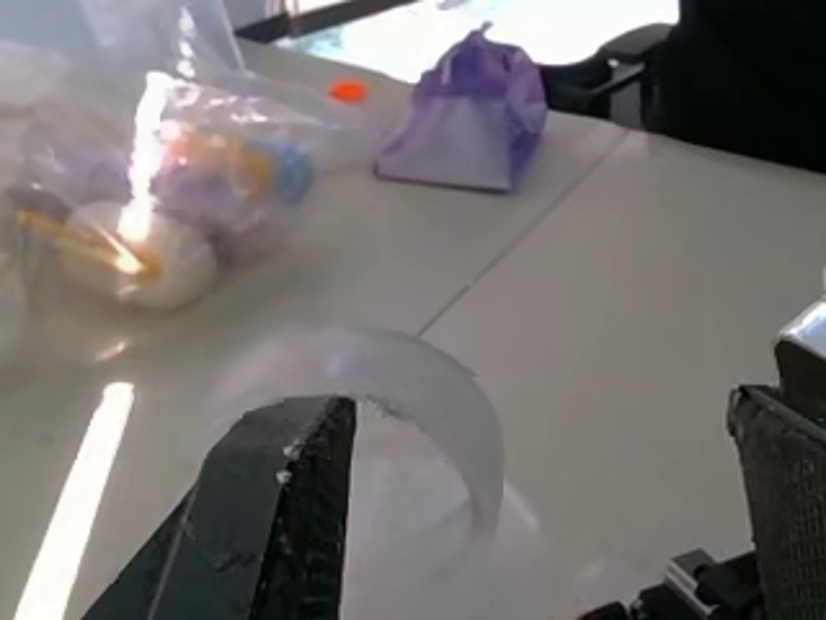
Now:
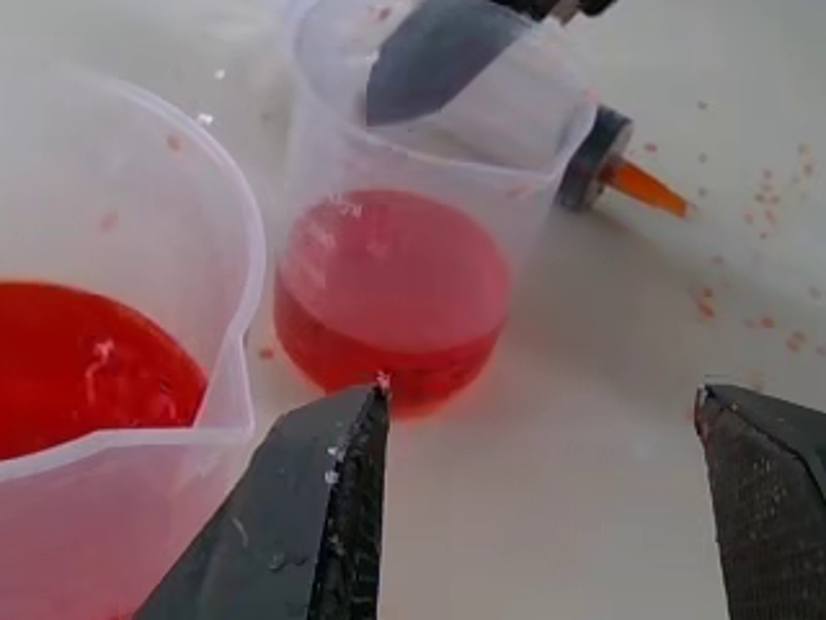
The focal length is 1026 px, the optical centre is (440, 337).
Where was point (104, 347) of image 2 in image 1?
out of view
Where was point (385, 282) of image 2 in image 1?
out of view
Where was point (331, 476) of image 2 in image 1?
on the gripper
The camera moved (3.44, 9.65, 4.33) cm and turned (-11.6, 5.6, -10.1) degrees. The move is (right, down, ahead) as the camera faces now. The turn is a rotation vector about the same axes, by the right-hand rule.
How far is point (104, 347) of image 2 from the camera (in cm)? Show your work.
Match in image 1: out of view, so can't triangulate
Estimated depth ≈ 20.9 cm
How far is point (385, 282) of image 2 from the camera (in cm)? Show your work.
Match in image 1: out of view, so can't triangulate
Estimated depth ≈ 25.5 cm
